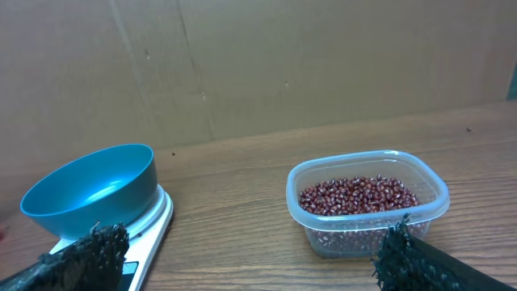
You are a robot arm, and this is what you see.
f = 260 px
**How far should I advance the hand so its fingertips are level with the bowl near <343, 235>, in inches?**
about 4.9 inches

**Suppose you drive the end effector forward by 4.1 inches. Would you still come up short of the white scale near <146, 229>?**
yes

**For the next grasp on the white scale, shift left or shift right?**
left

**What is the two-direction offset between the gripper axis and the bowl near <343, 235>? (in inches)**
3.3 inches to the right / 4.6 inches down

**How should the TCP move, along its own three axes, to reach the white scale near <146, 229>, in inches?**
5.9 inches to the left / 7.1 inches down / 7.9 inches forward

